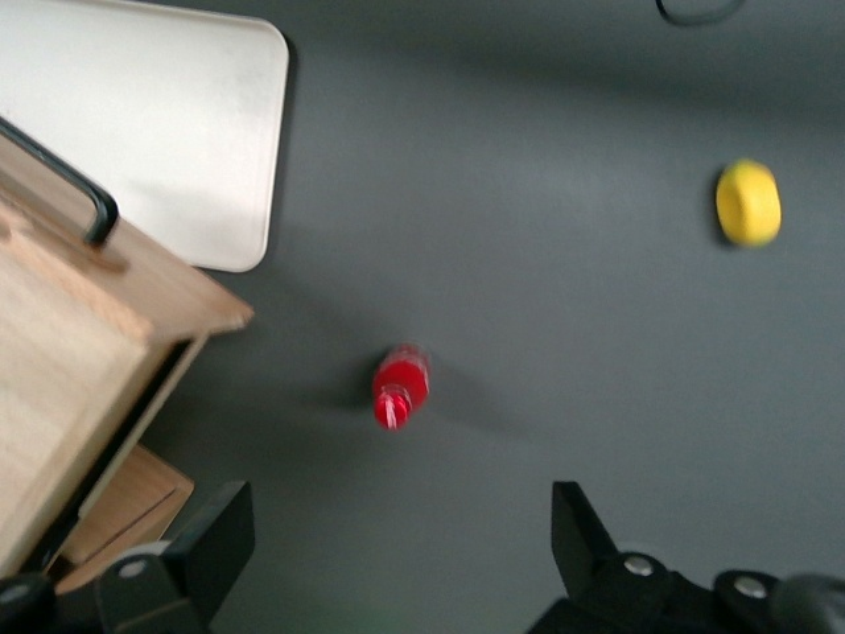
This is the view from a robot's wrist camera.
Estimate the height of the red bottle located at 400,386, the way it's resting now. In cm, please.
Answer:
18.7 cm
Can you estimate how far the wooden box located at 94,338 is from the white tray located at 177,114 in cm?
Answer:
31.2 cm
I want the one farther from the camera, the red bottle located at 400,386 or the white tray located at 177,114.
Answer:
The white tray
